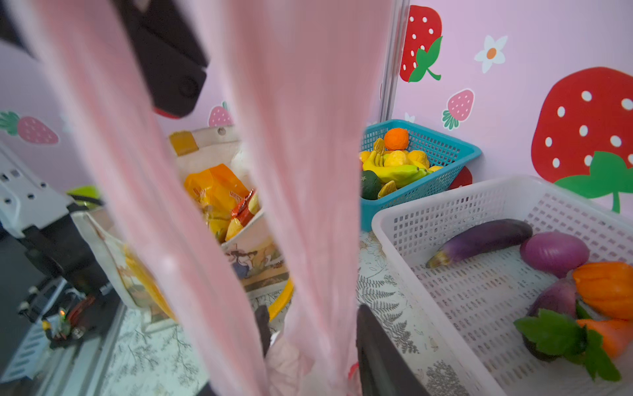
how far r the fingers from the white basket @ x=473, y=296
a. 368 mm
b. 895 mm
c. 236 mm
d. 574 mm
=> a
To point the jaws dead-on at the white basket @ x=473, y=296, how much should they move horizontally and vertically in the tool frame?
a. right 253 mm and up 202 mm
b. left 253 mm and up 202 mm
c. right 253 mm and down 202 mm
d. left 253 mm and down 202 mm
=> c
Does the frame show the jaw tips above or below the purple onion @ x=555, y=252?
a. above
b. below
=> b
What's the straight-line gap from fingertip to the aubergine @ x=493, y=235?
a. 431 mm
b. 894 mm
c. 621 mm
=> a
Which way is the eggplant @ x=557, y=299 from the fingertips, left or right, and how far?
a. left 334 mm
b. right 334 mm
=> b
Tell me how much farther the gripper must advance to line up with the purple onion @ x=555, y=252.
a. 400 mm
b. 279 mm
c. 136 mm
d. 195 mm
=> d
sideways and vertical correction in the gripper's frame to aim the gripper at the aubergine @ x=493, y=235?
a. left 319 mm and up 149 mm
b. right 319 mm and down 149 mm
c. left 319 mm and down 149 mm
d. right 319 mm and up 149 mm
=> b
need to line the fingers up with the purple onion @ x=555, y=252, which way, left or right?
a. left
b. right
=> b
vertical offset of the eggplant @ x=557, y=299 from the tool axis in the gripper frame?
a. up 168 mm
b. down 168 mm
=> b
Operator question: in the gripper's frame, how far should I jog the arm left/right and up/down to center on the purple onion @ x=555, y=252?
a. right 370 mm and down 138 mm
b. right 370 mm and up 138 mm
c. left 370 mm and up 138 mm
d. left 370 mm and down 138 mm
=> a
